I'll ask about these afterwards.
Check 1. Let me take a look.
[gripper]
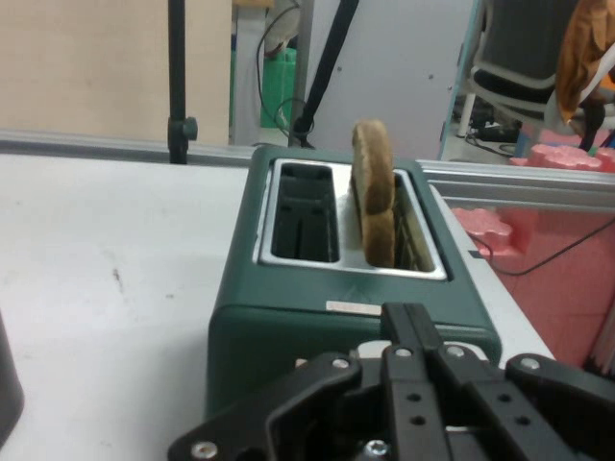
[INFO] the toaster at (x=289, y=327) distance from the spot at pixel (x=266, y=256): 46 mm
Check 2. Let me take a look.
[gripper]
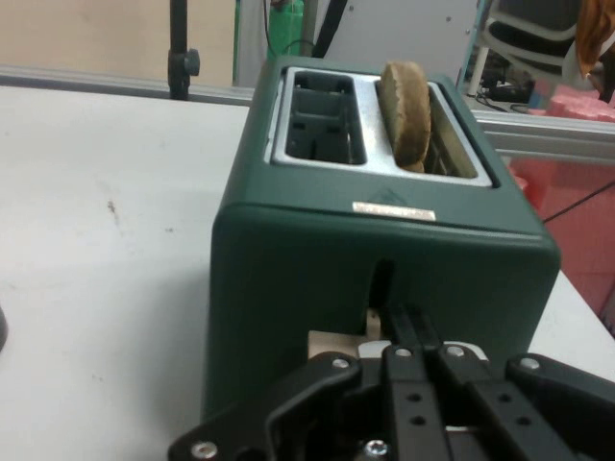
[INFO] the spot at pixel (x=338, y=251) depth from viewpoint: 181 mm
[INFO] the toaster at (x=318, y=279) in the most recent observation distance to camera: 186 mm
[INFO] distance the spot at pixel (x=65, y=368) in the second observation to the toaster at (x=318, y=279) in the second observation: 188 mm
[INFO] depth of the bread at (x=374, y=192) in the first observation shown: 274 mm
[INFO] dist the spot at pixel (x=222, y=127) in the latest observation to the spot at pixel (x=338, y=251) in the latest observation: 465 mm
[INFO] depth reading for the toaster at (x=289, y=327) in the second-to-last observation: 226 mm
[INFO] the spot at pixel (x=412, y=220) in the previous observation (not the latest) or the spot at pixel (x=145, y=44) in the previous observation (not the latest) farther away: The spot at pixel (x=145, y=44) in the previous observation (not the latest)
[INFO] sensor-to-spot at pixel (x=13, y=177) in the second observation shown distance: 483 mm
